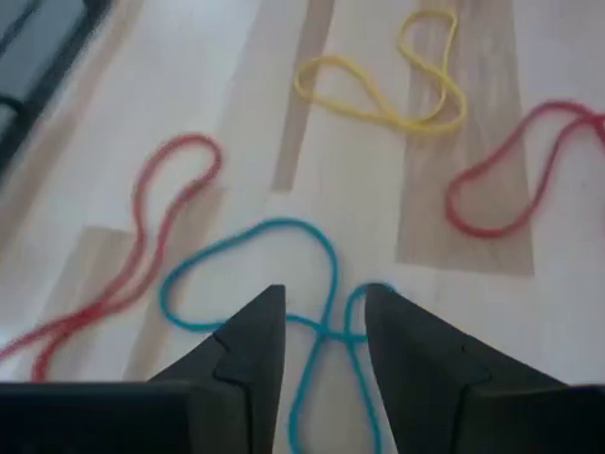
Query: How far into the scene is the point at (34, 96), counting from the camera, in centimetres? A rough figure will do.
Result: around 22cm
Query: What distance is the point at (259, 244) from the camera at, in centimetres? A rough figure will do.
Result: around 16cm
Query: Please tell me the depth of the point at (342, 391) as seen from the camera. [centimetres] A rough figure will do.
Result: around 13cm
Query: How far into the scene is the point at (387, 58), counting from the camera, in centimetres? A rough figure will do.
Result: around 20cm
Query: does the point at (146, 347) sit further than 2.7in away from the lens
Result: yes
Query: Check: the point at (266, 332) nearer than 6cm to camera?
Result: no
